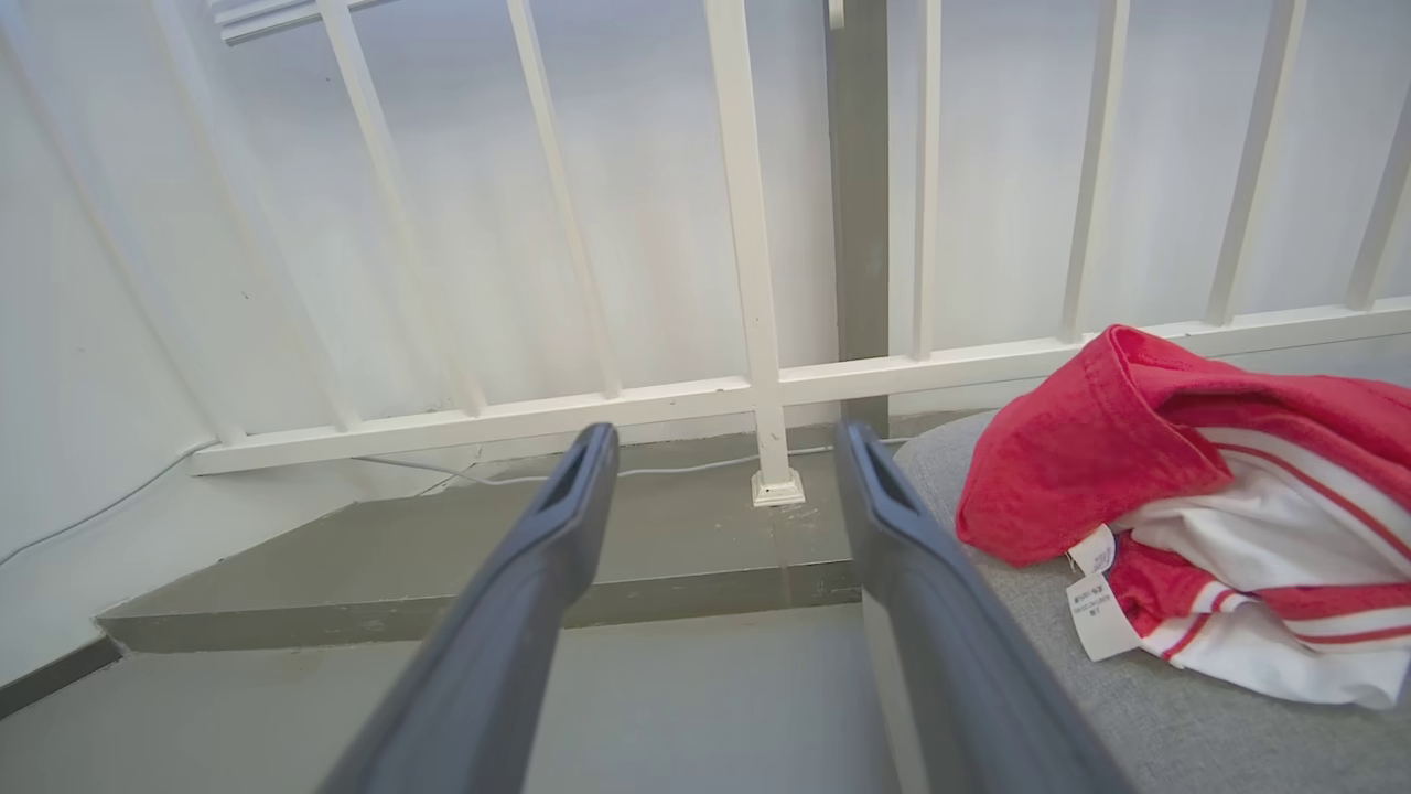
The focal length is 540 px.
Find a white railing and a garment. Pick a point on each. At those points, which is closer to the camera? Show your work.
White railing: at (1227, 334), depth ≈ 64.8 cm
Garment: at (1241, 464), depth ≈ 21.7 cm
Comparison: 21.7 < 64.8
Answer: garment
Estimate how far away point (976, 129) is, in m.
0.794
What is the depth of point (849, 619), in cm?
66.3
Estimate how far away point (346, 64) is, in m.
0.554
